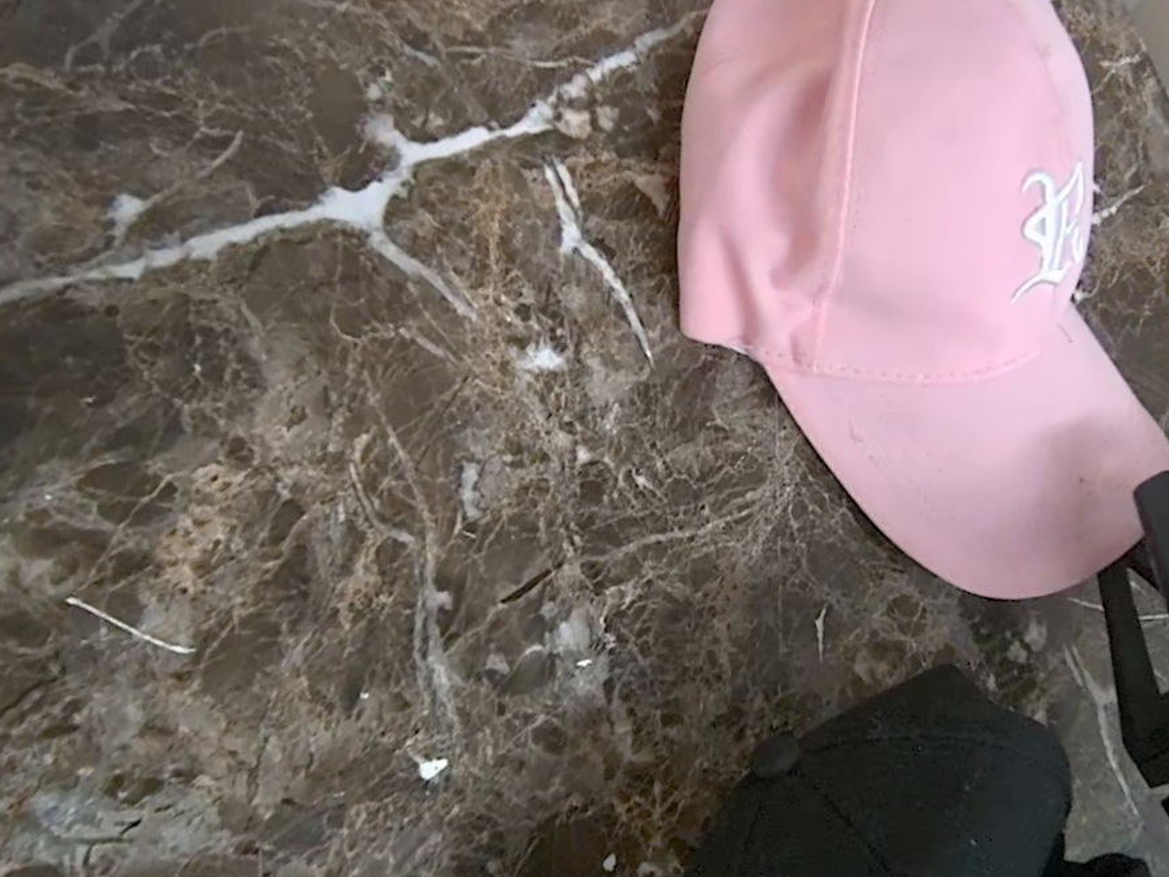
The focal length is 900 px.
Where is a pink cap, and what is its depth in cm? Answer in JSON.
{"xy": [891, 95], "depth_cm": 28.0}
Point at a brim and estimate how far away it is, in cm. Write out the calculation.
Pixel: (997, 472)
Edges: (868, 514), (1100, 347)
Apparent size = √((1100 - 868)² + (514 - 347)²) = 286 px
Physical size ≈ 11.1 cm
Depth = focal length × physical size / apparent size = 900 × 11.1 / 286 = 34.9 cm
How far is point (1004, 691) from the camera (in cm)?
34.7
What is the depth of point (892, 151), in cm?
28.3
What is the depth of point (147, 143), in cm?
23.8
